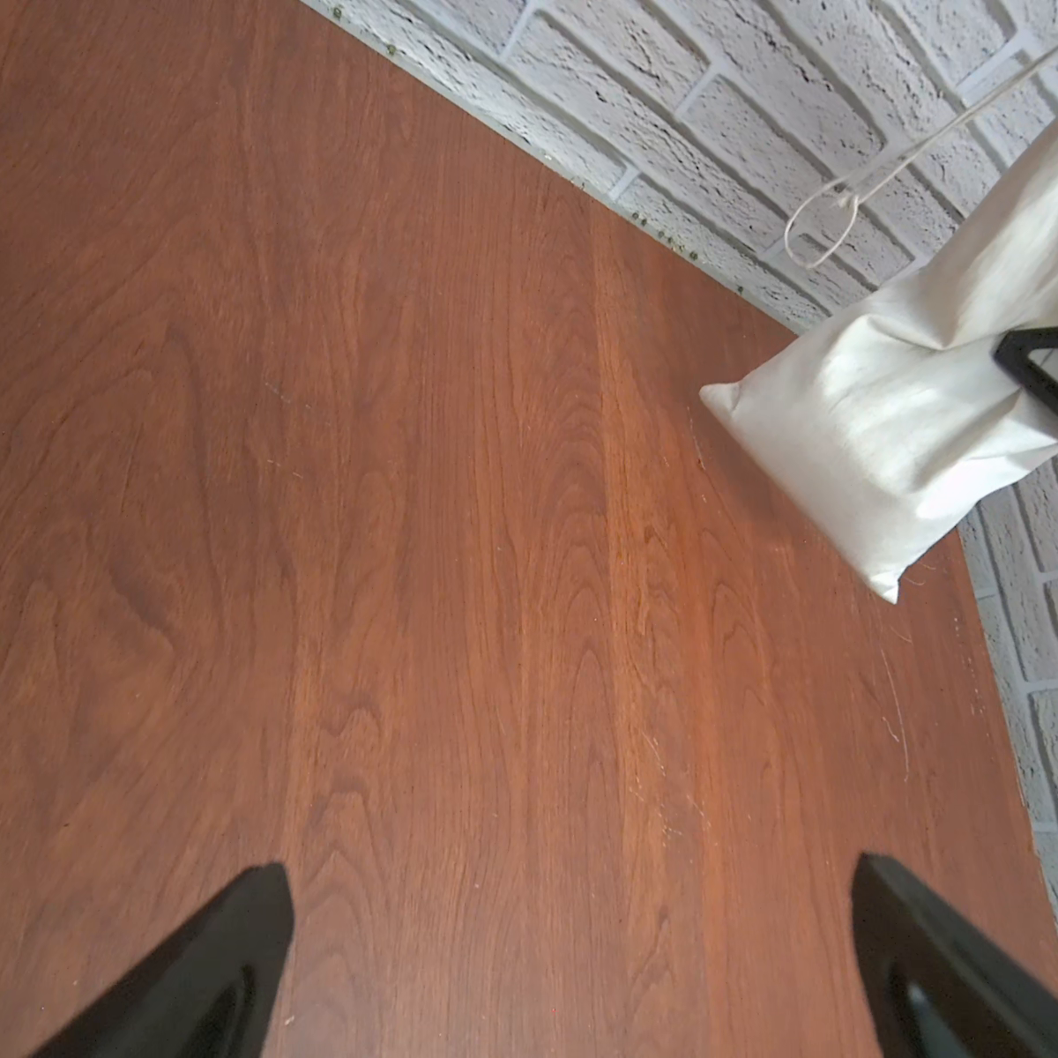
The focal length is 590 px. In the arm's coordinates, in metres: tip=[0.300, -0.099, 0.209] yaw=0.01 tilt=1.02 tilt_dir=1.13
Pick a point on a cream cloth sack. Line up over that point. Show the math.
Cream cloth sack: at (883, 420)
Where the gripper would land: (295, 847)
Gap right in the picture ≈ 0.259 m
Gap up in the picture ≈ 0.212 m
Picture right, in the arm's axes = (cos(yaw), sin(yaw)) = (cos(0.01), sin(0.01)) = (1.000, 0.010)
Picture up, in the arm's axes = (-sin(yaw), cos(yaw)) = (-0.010, 1.000)
Move = gap right × picture right + gap up × picture up = 0.259 × (1.000, 0.010) + 0.212 × (-0.010, 1.000) = (0.257, 0.215) m
Goal = tip + move = (0.300, -0.099) + (0.257, 0.215) = (0.557, 0.116) m
Length of the move = √(0.257² + 0.215²) = 0.335 m
Lined up before the move (within 0.02 m)? 0.335 ≥ 0.02, so no
